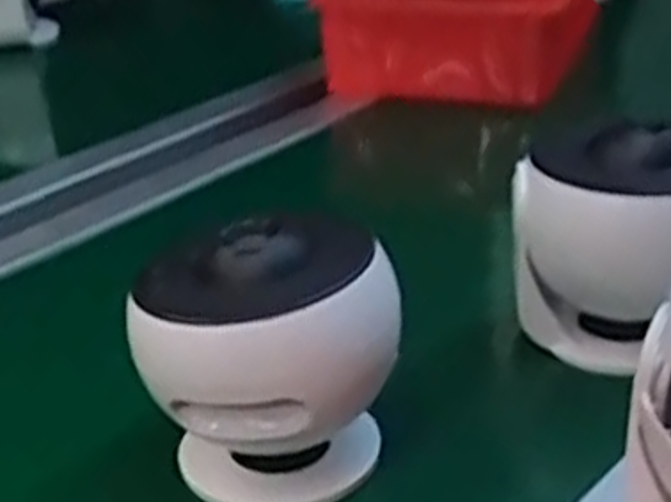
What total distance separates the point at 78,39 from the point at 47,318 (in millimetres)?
889

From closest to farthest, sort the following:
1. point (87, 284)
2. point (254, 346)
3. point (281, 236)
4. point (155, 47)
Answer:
point (254, 346) → point (281, 236) → point (87, 284) → point (155, 47)

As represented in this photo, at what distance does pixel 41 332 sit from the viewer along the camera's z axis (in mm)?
583

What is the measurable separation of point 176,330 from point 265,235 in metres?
0.06

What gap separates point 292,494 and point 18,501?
17.2 centimetres

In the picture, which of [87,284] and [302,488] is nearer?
[302,488]

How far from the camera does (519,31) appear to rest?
1.02 metres

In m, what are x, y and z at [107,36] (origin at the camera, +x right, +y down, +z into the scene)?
(-0.273, -0.256, 1.425)

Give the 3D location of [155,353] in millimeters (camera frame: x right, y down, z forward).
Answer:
(-74, 42, 475)

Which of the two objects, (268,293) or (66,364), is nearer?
(268,293)

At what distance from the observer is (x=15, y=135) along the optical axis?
4.013ft

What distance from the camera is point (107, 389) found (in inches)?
22.58

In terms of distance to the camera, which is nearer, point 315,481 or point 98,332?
point 315,481

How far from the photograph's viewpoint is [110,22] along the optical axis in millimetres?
1423

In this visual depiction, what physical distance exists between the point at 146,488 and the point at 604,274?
0.828 ft

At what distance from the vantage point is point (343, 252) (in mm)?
507

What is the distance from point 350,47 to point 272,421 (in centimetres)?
55.8

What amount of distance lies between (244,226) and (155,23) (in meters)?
0.99

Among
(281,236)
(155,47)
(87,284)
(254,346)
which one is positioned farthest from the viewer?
(155,47)

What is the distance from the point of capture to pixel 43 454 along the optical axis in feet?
1.94

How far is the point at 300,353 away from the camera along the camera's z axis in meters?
0.46

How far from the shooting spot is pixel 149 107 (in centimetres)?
145.6

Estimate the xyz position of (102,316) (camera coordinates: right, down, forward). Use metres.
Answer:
(-0.114, 0.032, 0.570)
